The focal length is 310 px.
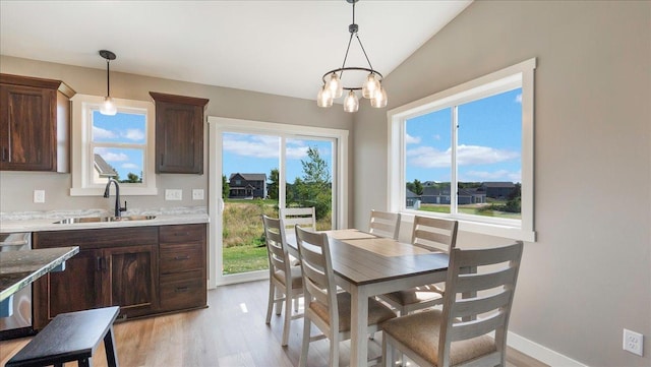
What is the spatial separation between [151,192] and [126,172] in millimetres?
334

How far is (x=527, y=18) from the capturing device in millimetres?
2285

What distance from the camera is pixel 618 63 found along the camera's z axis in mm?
1823

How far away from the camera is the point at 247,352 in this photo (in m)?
2.26

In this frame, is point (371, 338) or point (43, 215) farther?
point (43, 215)

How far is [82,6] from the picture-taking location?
94.4 inches

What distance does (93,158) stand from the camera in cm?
319

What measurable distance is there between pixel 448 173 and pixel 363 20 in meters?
1.69

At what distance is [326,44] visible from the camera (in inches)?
123

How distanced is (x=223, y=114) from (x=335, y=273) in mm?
2714

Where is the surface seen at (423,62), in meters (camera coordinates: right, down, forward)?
(1.03, -1.27, 3.23)

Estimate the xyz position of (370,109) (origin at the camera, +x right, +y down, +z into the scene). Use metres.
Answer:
(0.60, -0.99, 4.08)

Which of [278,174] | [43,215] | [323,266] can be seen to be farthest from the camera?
[278,174]

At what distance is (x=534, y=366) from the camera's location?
6.88 ft

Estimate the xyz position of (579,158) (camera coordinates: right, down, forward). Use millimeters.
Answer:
(1661, -166, 2010)

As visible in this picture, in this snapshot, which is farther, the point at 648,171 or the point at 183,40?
the point at 183,40

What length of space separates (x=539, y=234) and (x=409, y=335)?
139 cm

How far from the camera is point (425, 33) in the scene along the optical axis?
308cm

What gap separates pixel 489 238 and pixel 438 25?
2054 mm

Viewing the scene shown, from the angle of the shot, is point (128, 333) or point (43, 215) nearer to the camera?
point (128, 333)

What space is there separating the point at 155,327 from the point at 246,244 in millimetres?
1455

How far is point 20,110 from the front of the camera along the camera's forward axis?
265cm

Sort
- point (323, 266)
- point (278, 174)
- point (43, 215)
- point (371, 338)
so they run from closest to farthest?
point (323, 266), point (371, 338), point (43, 215), point (278, 174)
